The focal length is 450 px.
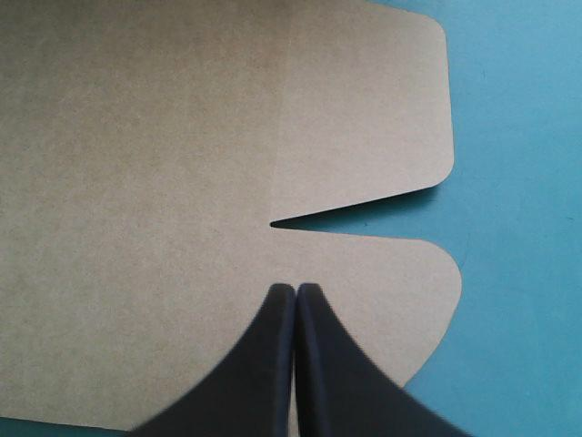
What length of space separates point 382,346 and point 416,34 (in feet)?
0.654

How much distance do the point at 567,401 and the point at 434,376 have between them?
60mm

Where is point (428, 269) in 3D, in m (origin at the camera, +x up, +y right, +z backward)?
(-0.036, 0.070, -0.228)

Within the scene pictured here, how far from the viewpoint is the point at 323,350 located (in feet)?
0.279

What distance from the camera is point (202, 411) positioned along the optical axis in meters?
0.065

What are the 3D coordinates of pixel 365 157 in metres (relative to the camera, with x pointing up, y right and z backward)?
(0.023, 0.043, -0.256)

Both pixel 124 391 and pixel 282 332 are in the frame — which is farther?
pixel 124 391

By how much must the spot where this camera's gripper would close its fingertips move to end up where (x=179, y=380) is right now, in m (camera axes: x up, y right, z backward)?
(-0.051, -0.051, -0.083)

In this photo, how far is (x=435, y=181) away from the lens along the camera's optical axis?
25.3 centimetres

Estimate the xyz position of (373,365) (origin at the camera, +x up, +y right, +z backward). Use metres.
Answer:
(-0.030, 0.015, -0.081)

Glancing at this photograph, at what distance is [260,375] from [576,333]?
0.674ft

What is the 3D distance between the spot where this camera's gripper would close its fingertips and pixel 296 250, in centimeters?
10.9

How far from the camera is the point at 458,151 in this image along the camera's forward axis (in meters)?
0.262

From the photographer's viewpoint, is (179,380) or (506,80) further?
(506,80)

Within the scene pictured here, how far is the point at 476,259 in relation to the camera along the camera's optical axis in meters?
0.234

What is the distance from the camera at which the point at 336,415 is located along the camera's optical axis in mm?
64

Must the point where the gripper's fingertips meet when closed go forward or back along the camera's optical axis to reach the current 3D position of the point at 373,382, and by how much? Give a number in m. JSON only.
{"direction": "back", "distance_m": 0.048}

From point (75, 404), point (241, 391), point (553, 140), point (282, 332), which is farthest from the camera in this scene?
point (553, 140)

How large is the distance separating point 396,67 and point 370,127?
0.048 meters

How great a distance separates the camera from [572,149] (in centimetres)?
26.0

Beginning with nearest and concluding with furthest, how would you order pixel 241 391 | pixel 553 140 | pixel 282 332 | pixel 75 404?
pixel 241 391 < pixel 282 332 < pixel 75 404 < pixel 553 140

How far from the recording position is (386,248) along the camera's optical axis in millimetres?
233

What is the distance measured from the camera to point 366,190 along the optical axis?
247 millimetres

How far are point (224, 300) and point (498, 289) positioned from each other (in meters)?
0.137

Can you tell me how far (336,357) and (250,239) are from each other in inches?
6.08

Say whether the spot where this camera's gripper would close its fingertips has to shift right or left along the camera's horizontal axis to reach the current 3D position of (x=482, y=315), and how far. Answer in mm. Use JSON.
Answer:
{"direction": "right", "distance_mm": 93}
